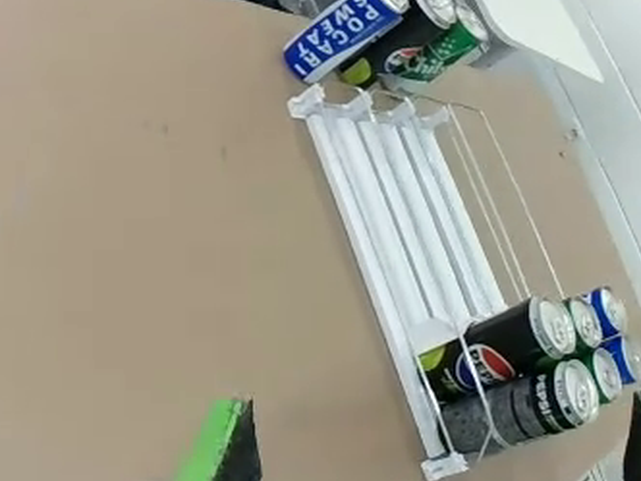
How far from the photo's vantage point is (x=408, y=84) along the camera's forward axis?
79.9 cm

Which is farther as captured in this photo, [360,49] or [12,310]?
[360,49]

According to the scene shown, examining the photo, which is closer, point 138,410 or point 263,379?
point 138,410

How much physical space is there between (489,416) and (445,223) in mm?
264

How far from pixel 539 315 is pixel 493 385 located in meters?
0.075

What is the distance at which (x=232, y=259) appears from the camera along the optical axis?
1.773 ft

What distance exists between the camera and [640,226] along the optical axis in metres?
1.936

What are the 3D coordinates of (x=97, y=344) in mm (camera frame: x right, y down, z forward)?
(-144, 68, 433)

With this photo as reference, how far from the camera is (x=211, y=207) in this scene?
0.548m

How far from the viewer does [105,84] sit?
521mm

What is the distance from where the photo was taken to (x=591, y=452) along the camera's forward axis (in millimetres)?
803

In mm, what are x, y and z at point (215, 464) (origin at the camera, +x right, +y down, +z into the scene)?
(-19, 41, 122)

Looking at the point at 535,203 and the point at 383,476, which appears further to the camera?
the point at 535,203

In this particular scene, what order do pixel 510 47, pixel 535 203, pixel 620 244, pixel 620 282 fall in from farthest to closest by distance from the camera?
pixel 620 244, pixel 510 47, pixel 620 282, pixel 535 203

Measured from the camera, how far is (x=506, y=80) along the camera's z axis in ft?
3.554

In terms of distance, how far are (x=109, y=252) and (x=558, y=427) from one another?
369 mm

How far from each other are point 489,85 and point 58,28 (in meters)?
0.694

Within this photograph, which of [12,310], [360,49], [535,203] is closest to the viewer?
[12,310]

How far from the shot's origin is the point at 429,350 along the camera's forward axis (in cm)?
60.5

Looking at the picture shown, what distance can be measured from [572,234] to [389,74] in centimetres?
41.8

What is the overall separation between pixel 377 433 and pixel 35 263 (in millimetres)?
309

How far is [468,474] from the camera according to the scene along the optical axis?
627 millimetres

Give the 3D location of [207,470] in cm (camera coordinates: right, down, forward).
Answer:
(-2.0, 4.2, 12.0)
